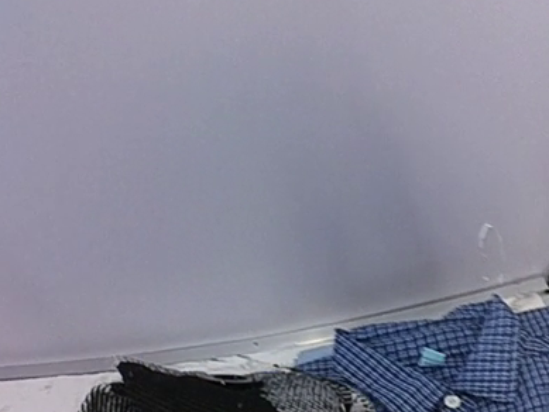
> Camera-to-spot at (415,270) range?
Estimated at 511 millimetres.
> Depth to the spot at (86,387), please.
557 millimetres from the camera.
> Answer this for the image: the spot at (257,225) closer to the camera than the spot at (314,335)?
yes
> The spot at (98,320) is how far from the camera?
About 552 millimetres from the camera.
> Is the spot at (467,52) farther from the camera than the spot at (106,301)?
no
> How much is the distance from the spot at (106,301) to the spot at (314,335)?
About 242 millimetres, straight-line.
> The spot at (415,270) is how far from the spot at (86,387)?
It's about 426 millimetres.
